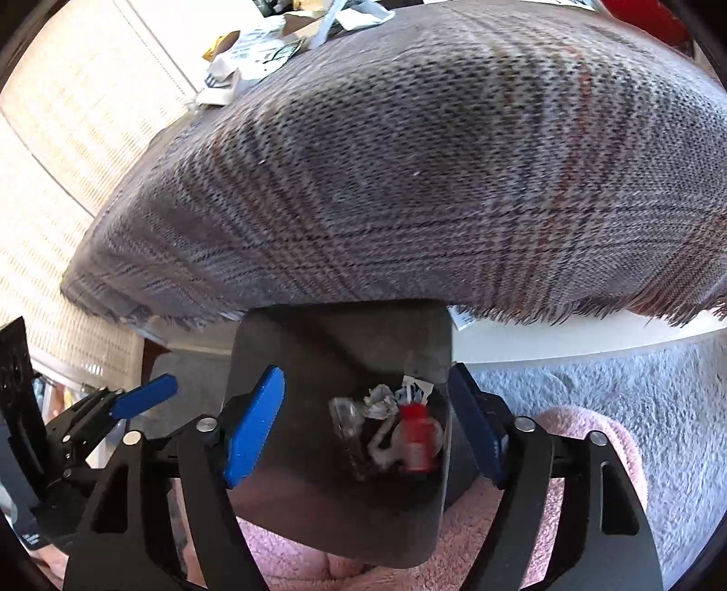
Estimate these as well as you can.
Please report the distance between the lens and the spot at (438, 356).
0.173 m
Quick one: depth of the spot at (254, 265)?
0.152 m
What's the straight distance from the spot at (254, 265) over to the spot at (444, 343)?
0.127 m
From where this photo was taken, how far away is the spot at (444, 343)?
0.176 m
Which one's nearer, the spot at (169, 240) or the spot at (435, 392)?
The spot at (169, 240)
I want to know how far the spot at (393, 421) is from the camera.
0.165 m
